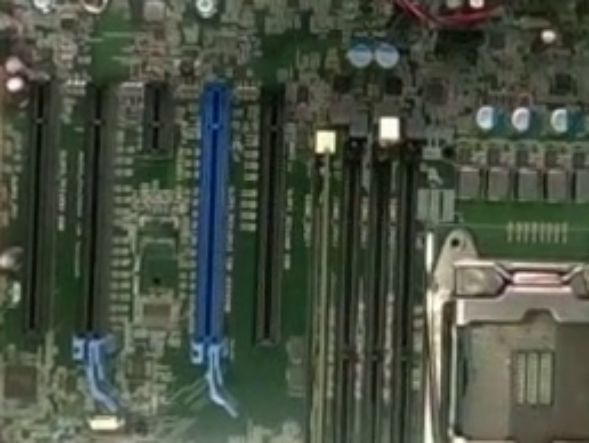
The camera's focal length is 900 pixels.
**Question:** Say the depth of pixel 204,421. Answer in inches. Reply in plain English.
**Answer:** From the lens, pixel 204,421 is about 12.8 inches away.

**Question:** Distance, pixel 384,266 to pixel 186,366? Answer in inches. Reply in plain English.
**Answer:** Measured point to point, pixel 384,266 and pixel 186,366 are 3.1 inches apart.

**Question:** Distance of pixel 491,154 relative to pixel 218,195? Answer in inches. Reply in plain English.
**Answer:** The estimated distance from pixel 491,154 to pixel 218,195 is 3.9 inches.

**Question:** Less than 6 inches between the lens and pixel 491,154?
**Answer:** no

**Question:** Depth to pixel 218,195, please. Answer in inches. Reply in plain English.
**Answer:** The z-distance from the camera to pixel 218,195 is 12.5 inches.

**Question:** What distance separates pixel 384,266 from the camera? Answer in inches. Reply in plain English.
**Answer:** Pixel 384,266 is at a depth of 12.7 inches.

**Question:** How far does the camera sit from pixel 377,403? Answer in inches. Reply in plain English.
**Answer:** In this image, the depth of pixel 377,403 is roughly 12.8 inches.

